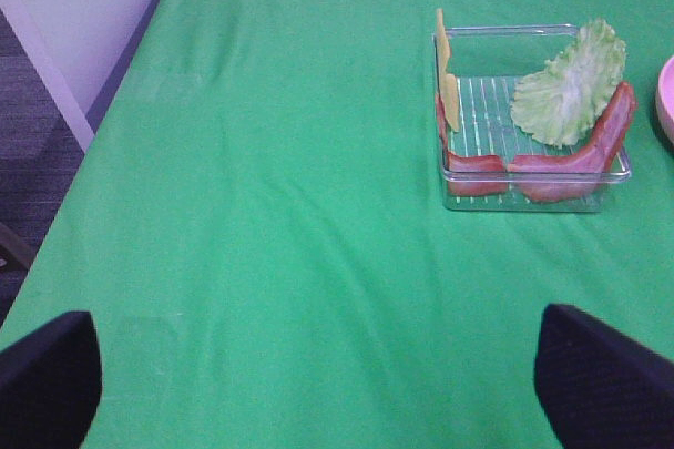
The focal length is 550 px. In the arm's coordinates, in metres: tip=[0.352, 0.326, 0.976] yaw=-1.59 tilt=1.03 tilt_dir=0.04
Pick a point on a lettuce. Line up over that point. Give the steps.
Lettuce: at (559, 101)
Where the gripper would land: below the picture
Error right in the picture ~ 0.196 m
Error up in the picture ~ 0.317 m
Picture right, in the arm's axes = (cos(yaw), sin(yaw)) = (cos(-1.59), sin(-1.59)) = (-0.019, -1.000)
Picture up, in the arm's axes = (-sin(yaw), cos(yaw)) = (1.000, -0.019)
Move = error right * picture right + error up * picture up = 0.196 * (-0.019, -1.000) + 0.317 * (1.000, -0.019) = (0.313, -0.202) m
Target = tip + move = (0.352, 0.326) + (0.313, -0.202) = (0.665, 0.124) m
Distance to move = sqrt(0.313**2 + (-0.202)**2) = 0.373 m
Lined up already (within 0.02 m)? 0.373 >= 0.02, so no
